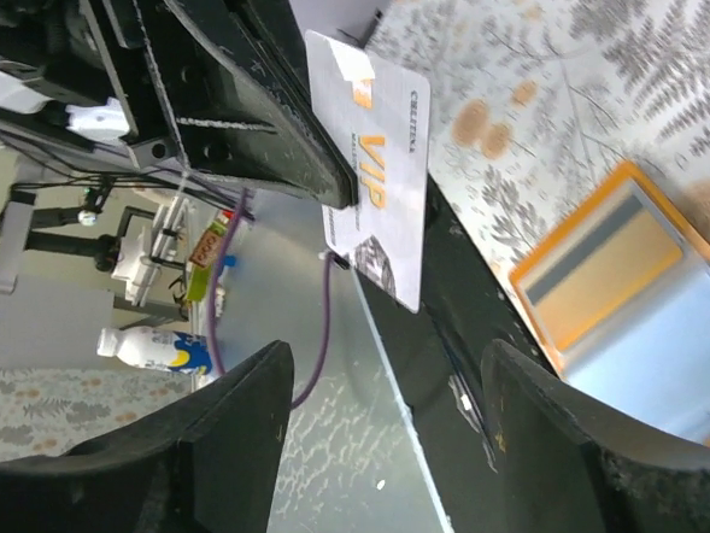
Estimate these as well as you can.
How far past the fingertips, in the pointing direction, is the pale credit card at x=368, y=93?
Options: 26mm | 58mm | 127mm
58mm

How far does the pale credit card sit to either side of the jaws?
5mm left

